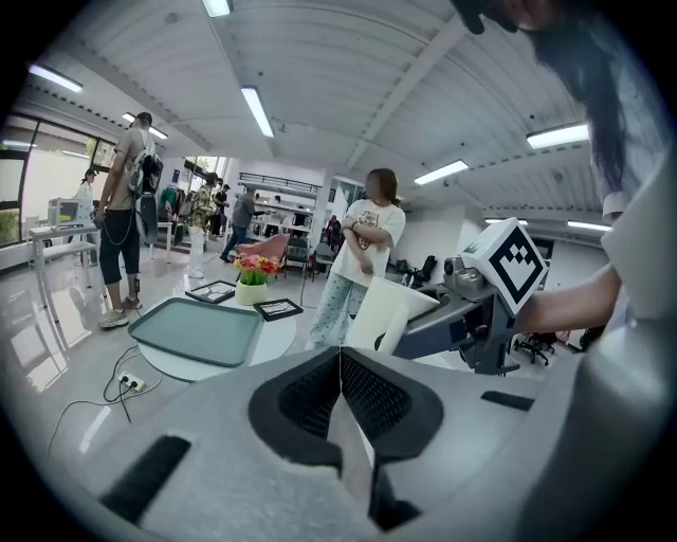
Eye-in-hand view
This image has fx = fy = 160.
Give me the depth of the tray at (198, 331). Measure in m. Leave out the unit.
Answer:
0.32
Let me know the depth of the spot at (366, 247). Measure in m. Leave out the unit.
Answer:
1.09
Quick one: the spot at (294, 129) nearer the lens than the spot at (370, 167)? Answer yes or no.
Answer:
Yes.
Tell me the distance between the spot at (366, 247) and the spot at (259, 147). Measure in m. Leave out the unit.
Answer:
3.89
